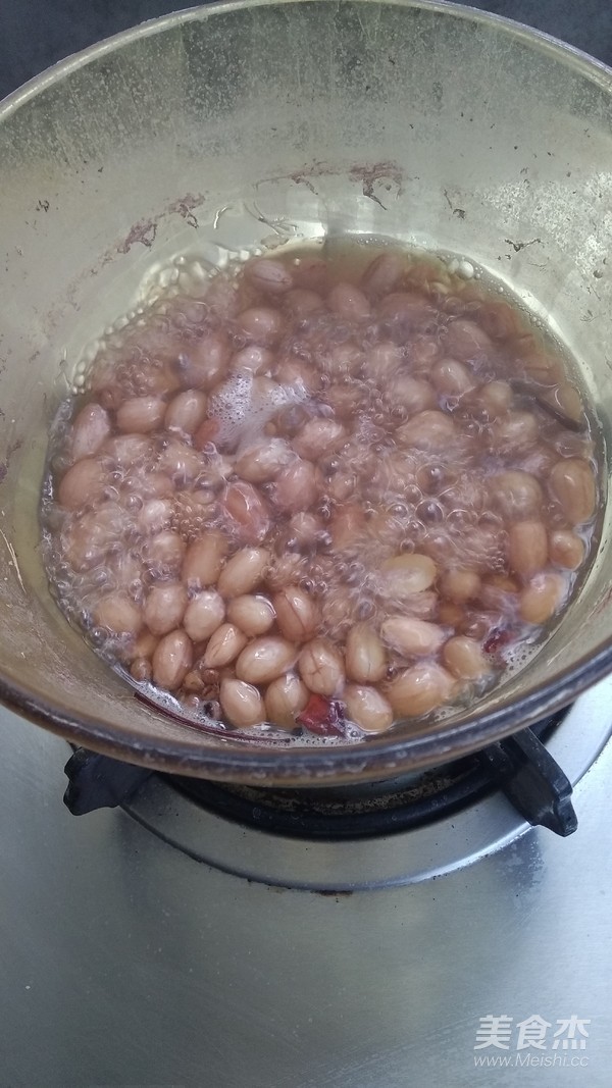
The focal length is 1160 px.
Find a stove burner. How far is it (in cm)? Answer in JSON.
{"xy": [365, 798], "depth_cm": 40.1}
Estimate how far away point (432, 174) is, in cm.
50.9
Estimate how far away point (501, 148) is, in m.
0.48
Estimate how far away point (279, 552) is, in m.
0.43
